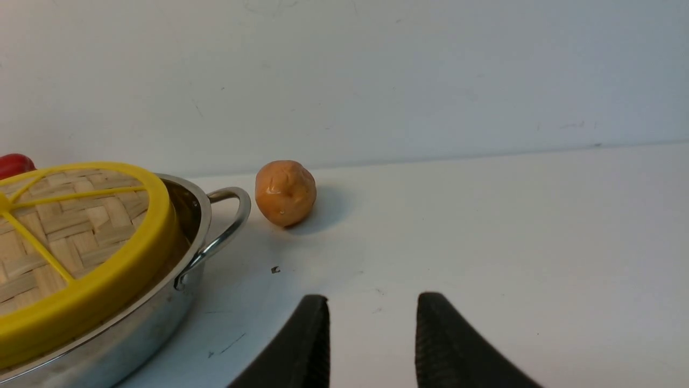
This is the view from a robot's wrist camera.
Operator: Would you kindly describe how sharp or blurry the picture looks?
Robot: The picture looks a little soft, with fine details not very crisp.
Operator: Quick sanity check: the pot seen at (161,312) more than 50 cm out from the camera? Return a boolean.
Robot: false
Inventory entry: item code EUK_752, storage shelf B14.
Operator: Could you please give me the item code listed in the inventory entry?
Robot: EUK_752
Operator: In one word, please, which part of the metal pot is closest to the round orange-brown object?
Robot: Handle
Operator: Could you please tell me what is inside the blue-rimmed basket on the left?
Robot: The rim is yellow, not blue.
